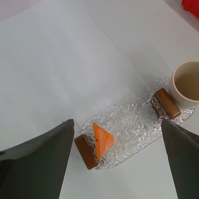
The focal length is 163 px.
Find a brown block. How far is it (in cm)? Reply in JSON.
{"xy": [84, 151], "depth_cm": 27.3}
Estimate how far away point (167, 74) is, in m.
0.40
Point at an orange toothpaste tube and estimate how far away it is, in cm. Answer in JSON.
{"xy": [102, 140], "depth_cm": 21.8}
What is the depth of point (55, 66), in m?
0.42
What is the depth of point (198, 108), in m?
0.37
